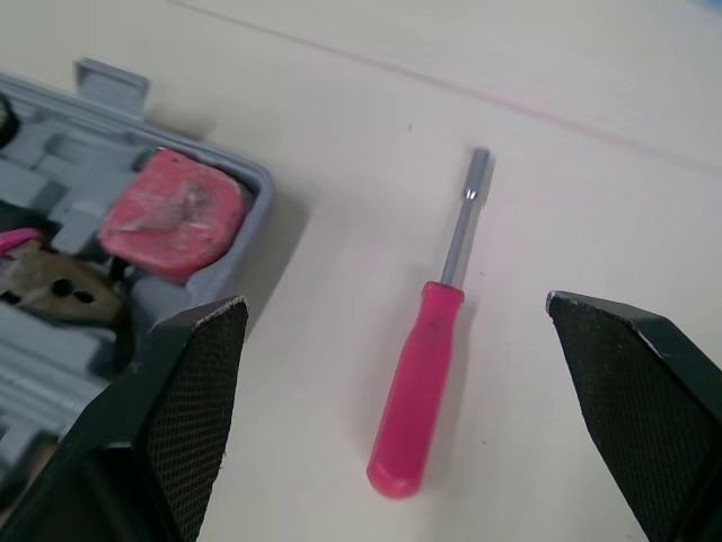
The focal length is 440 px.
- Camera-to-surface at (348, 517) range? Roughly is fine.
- approximately 169 mm
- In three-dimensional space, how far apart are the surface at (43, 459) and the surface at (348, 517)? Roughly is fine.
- approximately 115 mm
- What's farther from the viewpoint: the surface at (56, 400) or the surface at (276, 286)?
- the surface at (276, 286)
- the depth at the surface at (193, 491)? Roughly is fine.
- approximately 68 mm
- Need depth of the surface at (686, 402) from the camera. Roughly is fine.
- approximately 60 mm
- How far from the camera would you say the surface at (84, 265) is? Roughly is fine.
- approximately 194 mm
